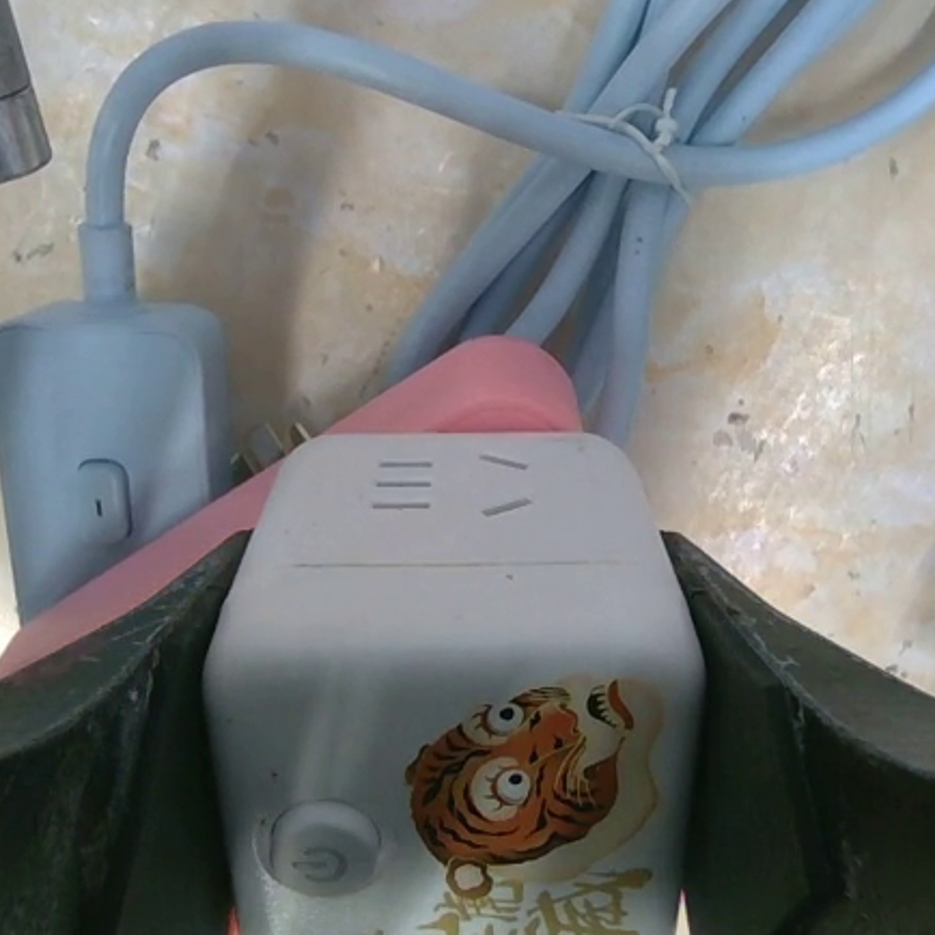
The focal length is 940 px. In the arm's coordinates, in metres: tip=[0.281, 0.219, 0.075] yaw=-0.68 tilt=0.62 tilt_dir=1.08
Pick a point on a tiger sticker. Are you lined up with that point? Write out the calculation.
Tiger sticker: pixel (531, 783)
Going straight down, the gripper lands at: (464, 552)
Offset right in the image ≈ 0.015 m
Offset up in the image ≈ -0.007 m
Image right, in the arm's axes = (cos(yaw), sin(yaw)) = (cos(-0.68), sin(-0.68)) = (0.778, -0.629)
Image up, in the arm's axes = (-sin(yaw), cos(yaw)) = (0.629, 0.778)
Move = offset right × image right + offset up × image up = 0.015 × (0.778, -0.629) + (-0.007) × (0.629, 0.778) = (0.007, -0.015) m
Goal = tip + move = (0.281, 0.219) + (0.007, -0.015) = (0.288, 0.204) m
Length of the move = √(0.007² + (-0.015)²) = 0.017 m
Lined up (within 0.02 m)? 0.017 < 0.02, so yes
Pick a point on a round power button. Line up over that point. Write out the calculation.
Round power button: pixel (326, 839)
Going straight down, the gripper lands at: (464, 552)
Offset right in the image ≈ -0.008 m
Offset up in the image ≈ -0.014 m
Image right, in the arm's axes = (cos(yaw), sin(yaw)) = (cos(-0.68), sin(-0.68)) = (0.778, -0.629)
Image up, in the arm's axes = (-sin(yaw), cos(yaw)) = (0.629, 0.778)
Move = offset right × image right + offset up × image up = -0.008 × (0.778, -0.629) + (-0.014) × (0.629, 0.778) = (-0.015, -0.006) m
Goal = tip + move = (0.281, 0.219) + (-0.015, -0.006) = (0.266, 0.213) m
Length of the move = √((-0.015)² + (-0.006)²) = 0.016 m
Lined up to begin with (within 0.02 m)? 0.016 < 0.02, so yes
